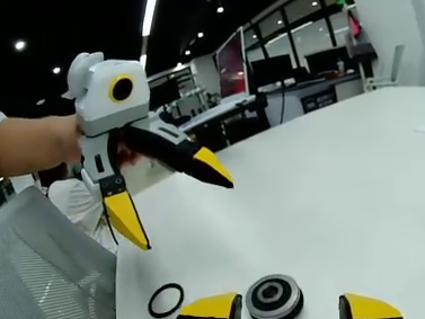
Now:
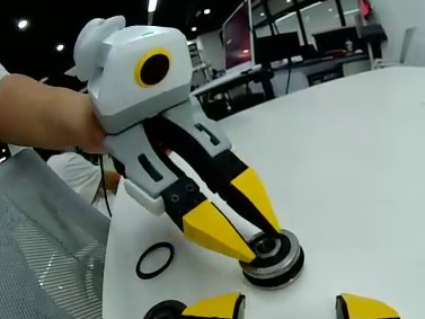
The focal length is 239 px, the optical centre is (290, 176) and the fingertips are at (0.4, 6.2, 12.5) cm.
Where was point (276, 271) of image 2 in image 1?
[279, 314]
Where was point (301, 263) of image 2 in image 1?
[301, 304]
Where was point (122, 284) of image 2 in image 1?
out of view
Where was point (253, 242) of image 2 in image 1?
[257, 288]
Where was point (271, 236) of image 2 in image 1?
[273, 281]
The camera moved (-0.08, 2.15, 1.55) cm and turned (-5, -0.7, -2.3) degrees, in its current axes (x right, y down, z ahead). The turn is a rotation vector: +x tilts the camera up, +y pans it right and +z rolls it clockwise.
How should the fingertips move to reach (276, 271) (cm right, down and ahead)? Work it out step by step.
In image 1: (279, 314)
Lens distortion: too large to triangulate
Depth ~ 13.3 cm
Right of the camera ~ -0.8 cm
Down from the camera ~ 5.6 cm
From the fingertips = (right, down, depth) - fingertips = (-0.8, 5.6, 13.3) - (0.4, 6.2, 12.5) = (-1.2, -0.6, 0.8) cm
Between the fingers? maybe
